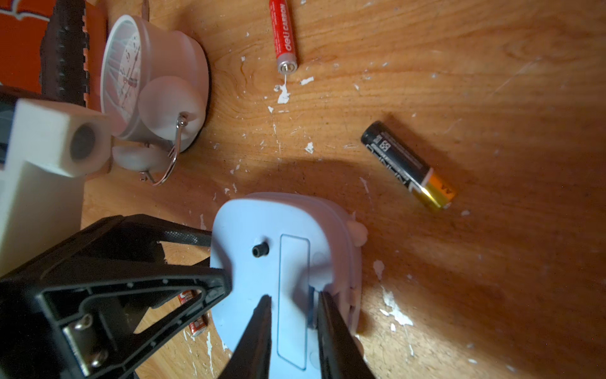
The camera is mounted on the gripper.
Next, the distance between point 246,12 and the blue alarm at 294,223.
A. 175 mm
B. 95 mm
A
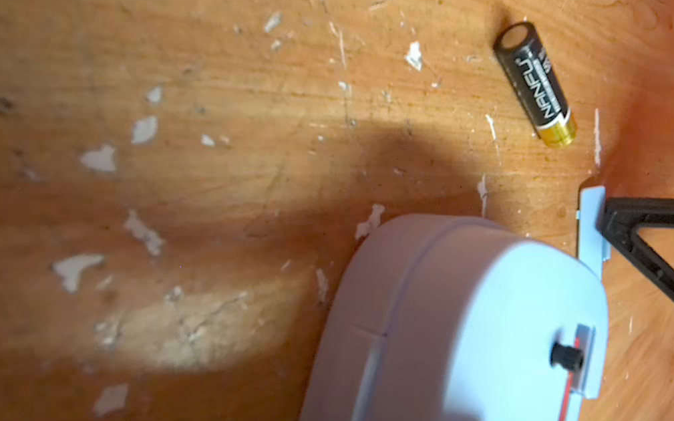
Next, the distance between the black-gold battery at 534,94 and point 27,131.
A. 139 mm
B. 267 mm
A
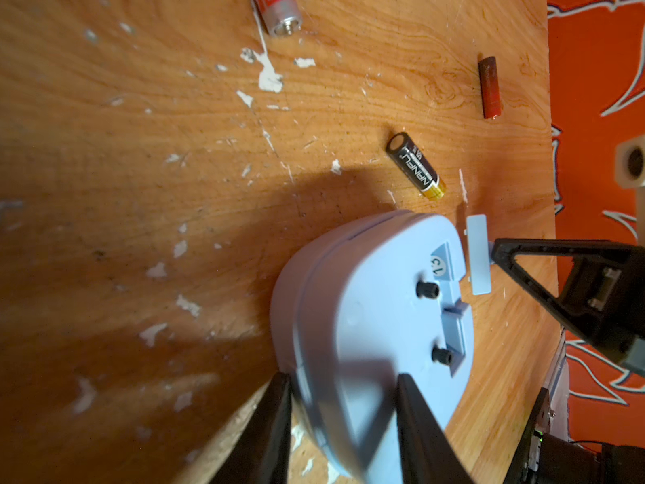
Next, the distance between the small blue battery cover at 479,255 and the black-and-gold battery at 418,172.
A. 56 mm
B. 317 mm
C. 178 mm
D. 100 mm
D
